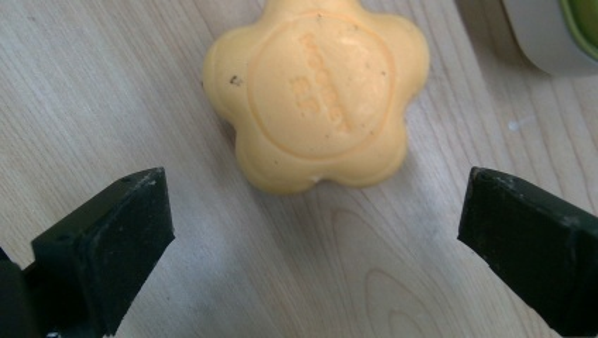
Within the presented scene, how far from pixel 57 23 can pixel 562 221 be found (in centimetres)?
16.2

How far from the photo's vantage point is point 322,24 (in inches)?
3.04

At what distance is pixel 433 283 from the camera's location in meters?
0.126

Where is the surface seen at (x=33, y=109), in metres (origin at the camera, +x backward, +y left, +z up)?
(-0.116, 0.101, 0.023)

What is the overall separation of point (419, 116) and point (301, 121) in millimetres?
57

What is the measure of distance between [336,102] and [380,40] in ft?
0.064

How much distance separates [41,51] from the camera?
0.113m

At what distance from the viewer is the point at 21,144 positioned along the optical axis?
0.118 m

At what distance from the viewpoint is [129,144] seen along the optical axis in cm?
11.7

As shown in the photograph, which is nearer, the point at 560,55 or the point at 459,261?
the point at 560,55

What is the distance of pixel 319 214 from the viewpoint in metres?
0.122

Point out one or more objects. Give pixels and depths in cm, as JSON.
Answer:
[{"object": "orange flower-shaped soap", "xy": [318, 92], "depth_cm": 8.0}]

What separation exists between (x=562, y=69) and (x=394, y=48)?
2.38 inches

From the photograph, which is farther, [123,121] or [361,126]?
[123,121]

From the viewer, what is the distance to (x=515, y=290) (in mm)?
74

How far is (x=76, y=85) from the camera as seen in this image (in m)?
0.114

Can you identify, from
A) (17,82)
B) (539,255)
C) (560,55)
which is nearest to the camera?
(539,255)

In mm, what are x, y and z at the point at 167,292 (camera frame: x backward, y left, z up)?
(-127, 55, -51)
